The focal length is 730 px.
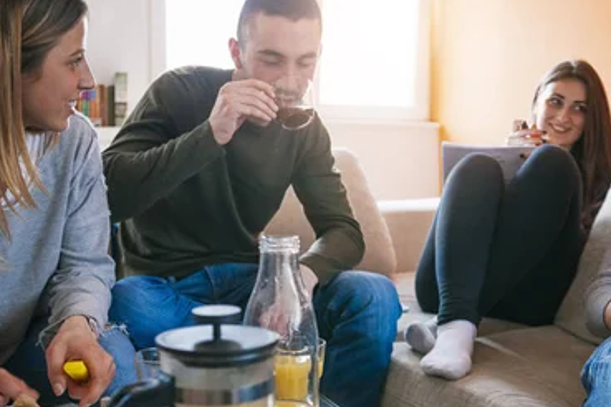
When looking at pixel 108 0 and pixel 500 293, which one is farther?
pixel 108 0

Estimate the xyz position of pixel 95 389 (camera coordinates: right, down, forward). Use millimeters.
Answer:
(-295, 262, 1034)

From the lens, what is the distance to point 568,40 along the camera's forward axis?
3.47m

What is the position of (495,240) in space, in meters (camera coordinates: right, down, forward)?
(0.46, 0.09, 1.73)

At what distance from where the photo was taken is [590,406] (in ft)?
4.00

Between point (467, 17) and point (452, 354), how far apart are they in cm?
320

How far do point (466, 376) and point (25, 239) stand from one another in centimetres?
89

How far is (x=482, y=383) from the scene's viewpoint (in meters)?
1.43

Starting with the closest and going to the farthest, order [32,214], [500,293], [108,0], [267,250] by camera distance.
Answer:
[267,250] → [32,214] → [500,293] → [108,0]

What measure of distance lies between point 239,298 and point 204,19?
9.27 ft

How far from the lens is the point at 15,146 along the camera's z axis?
4.08ft

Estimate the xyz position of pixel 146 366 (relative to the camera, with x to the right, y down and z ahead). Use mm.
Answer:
(-202, 208, 937)

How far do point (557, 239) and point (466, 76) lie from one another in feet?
8.68

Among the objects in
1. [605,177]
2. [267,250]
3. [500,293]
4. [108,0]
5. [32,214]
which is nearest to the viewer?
[267,250]

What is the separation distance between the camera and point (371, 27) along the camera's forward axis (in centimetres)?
454

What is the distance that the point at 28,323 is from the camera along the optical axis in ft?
4.57

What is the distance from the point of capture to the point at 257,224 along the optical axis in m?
1.94

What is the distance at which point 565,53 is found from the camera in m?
3.50

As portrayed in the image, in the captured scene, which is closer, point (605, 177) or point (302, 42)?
point (302, 42)

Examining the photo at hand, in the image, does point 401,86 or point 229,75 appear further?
point 401,86

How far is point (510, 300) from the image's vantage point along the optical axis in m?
1.91

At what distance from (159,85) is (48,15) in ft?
2.19

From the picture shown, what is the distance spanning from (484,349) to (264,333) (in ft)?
3.57
